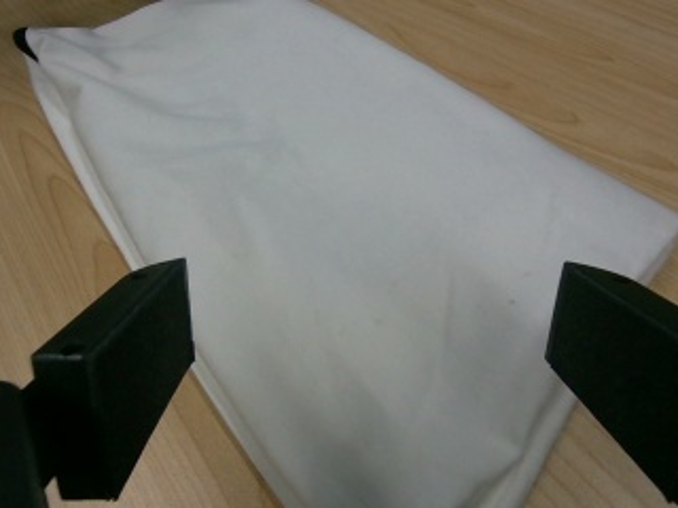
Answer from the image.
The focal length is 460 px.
Could you estimate how far the cloth @ (357, 212) is from the camera?

20.4 cm.

Camera-to-surface at (340, 202) range?

It's 20.7 cm away.

Let me know the depth of the surface at (554, 49).

The surface at (554, 49) sits about 28.0 cm away.

Say whether the surface at (363, 89) sits closer to the lens than the surface at (645, 28) does. Yes or no?

Yes

Distance of the surface at (354, 191) from the lens?

Around 21.0 cm.

Looking at this photo, what's the depth of the surface at (151, 246)?

I'd say 19.8 cm.

How far is the surface at (488, 216) from me, looking through this camera?

I'd say 19.1 cm.

